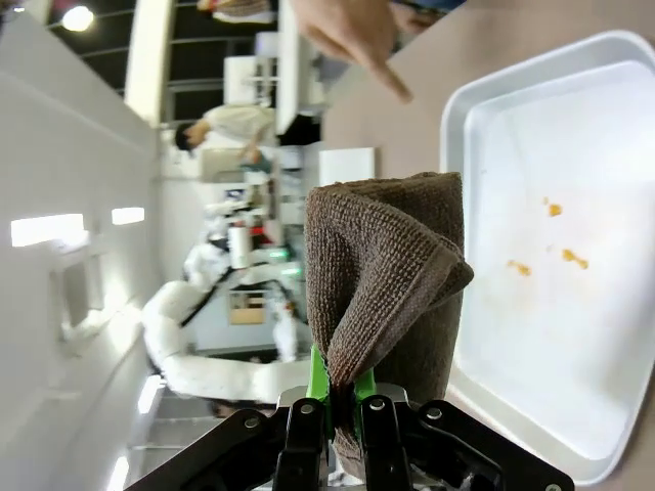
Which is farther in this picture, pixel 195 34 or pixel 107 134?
pixel 195 34

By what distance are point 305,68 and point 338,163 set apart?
127.9cm

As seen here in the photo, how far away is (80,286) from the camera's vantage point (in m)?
2.802

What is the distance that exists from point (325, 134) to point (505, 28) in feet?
2.692

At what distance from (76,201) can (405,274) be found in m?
3.538

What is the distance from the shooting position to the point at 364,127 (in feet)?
2.513

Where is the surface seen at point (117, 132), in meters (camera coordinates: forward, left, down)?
(3.786, 2.495, -1.429)

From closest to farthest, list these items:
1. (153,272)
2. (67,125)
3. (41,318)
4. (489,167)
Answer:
1. (489,167)
2. (41,318)
3. (67,125)
4. (153,272)

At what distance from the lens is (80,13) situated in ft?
10.875

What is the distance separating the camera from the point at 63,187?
2525 millimetres

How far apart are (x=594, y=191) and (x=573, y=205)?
1.02 inches

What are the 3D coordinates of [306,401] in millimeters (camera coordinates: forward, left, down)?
(105, 6, 44)

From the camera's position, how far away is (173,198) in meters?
5.518

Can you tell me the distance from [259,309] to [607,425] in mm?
3332

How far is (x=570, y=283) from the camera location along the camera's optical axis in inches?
10.83

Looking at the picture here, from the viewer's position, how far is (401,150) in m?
0.601

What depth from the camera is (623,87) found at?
0.638ft

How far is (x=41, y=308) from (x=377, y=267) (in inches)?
113.53

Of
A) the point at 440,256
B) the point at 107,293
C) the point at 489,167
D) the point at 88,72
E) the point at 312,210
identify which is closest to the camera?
the point at 440,256

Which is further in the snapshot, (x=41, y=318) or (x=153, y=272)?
(x=153, y=272)

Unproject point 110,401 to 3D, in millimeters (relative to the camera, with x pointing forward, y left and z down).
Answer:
(3061, 2156, 1469)

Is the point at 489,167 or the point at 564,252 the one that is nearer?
the point at 564,252

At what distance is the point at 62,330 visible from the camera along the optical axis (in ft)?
7.827
